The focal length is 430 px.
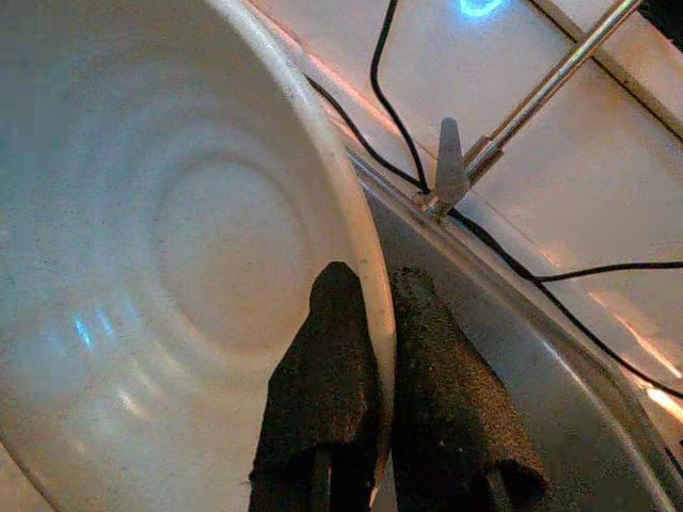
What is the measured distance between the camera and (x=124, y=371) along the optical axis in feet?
0.497

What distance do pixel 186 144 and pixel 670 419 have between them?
21.50 inches

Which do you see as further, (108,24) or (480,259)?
(480,259)

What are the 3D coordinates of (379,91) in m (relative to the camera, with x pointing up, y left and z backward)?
(0.162, -0.039, -0.436)

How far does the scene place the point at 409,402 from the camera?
0.063 metres

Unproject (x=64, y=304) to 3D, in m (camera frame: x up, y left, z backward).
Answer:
(-0.019, 0.097, -0.150)

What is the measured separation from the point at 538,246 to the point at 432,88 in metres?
0.208

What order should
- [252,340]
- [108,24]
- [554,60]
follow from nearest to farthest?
[108,24]
[252,340]
[554,60]

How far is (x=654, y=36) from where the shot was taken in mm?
356

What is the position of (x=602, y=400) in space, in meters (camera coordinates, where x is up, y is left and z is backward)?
(-0.130, -0.225, -0.367)

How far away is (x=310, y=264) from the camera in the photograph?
113mm

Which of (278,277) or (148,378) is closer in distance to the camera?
(278,277)

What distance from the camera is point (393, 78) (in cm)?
43.6

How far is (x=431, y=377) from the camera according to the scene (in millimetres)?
62

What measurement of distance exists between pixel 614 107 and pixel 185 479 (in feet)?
1.499

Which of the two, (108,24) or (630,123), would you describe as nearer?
(108,24)

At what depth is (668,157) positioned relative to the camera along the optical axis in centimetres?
41.0

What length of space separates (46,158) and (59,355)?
0.223 ft

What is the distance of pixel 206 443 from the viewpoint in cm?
14.0

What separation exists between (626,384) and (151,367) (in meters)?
0.455

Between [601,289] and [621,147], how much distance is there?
0.157 meters

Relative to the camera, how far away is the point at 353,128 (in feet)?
1.451

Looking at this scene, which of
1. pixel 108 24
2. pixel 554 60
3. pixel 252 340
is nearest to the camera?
pixel 108 24
